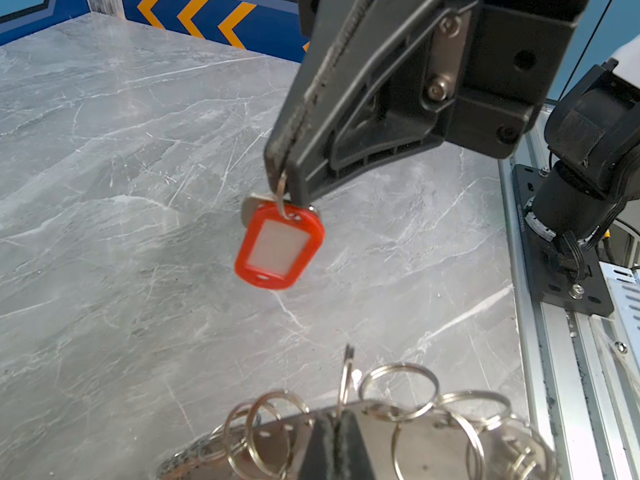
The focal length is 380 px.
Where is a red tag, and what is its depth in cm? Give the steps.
Pixel: (280, 245)
Endpoints: (245, 235), (312, 257)
Span in the image = √((312 - 245)² + (257 - 235)²) = 71 px
Actual span ≈ 1.9 cm
Distance from the camera = focal length · actual span / span in the image = 380 · 1.9 / 71 = 10.2 cm
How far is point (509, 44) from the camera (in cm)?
12.4
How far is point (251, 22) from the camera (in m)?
0.67
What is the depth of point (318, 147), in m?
0.09
